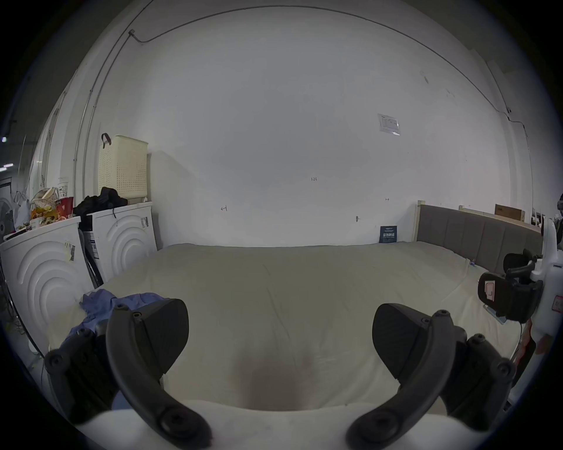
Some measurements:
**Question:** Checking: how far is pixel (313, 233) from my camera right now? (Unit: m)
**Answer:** I'd estimate 1.176 m.

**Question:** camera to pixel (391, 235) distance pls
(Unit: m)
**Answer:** Maybe 1.179 m.

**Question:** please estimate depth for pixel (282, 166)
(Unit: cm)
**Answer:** Depth: 109.3 cm.

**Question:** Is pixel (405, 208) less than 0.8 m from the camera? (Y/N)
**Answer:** N.

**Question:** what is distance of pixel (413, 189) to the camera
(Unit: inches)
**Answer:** Roughly 43.5 in from the viewpoint.

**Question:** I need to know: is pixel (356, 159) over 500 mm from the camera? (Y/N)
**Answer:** Y.

